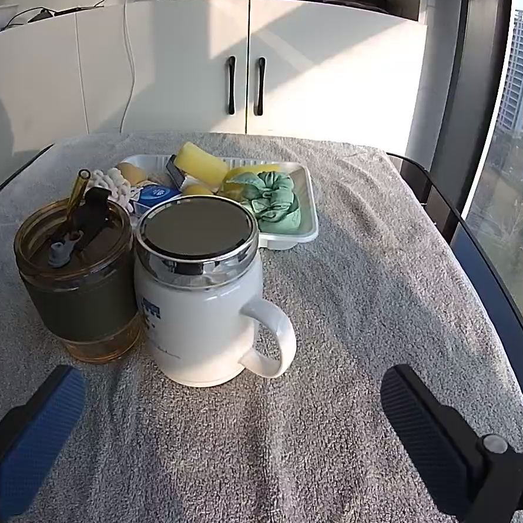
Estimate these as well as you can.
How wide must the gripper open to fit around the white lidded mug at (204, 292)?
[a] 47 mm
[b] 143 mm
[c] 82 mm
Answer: c
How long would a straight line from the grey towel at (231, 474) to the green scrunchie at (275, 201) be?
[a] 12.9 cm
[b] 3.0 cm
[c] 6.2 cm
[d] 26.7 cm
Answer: d
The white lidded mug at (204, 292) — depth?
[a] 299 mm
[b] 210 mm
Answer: b
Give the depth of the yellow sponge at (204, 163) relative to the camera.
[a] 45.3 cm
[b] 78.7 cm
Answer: a
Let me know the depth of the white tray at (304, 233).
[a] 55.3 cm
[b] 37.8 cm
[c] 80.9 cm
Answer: b
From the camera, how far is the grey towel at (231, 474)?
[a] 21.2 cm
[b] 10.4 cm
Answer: a
